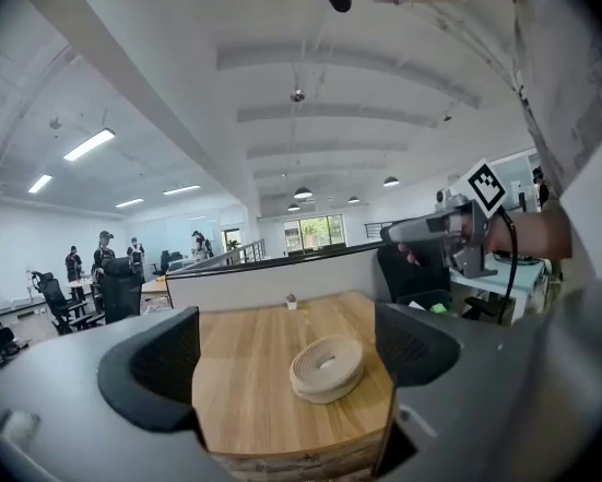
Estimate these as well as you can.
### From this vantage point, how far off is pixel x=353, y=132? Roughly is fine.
Roughly 4.0 metres.

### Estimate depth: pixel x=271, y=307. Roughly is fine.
Roughly 1.0 metres.

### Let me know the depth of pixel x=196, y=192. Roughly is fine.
Roughly 4.8 metres.

